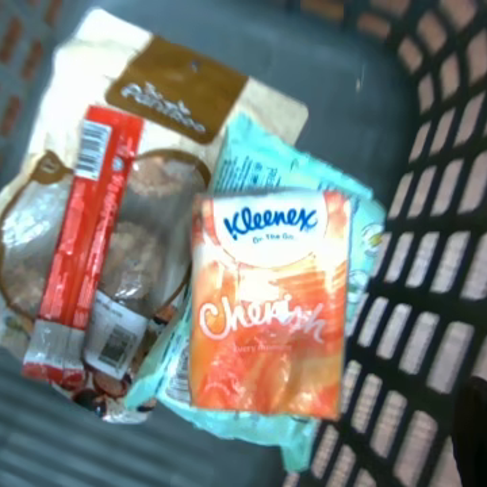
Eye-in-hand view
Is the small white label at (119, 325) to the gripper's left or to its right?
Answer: left
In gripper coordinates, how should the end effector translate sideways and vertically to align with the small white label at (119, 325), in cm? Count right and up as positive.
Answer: [-5.3, -7.7]
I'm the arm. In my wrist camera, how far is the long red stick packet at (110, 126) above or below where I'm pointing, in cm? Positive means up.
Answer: 2.3
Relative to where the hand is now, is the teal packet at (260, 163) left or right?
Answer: right
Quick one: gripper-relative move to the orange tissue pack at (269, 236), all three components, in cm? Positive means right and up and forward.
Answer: [1.8, 1.4, 5.4]
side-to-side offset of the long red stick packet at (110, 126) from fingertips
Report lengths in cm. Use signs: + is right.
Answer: -5.9
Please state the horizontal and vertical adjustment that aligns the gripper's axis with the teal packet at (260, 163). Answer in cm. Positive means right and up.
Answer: [1.8, 2.7]
